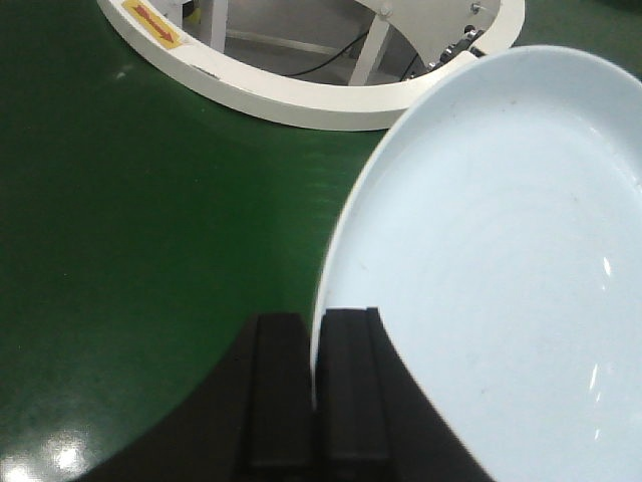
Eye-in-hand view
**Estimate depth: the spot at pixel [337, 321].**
I'd estimate 11 cm.

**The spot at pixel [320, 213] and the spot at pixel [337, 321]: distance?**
Best guess: 39 cm.

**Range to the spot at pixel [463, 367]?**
Approximately 15 cm.

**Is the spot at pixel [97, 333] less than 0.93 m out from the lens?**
yes

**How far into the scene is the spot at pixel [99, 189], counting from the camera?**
That's 46 cm.

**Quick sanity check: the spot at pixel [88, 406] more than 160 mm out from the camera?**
yes

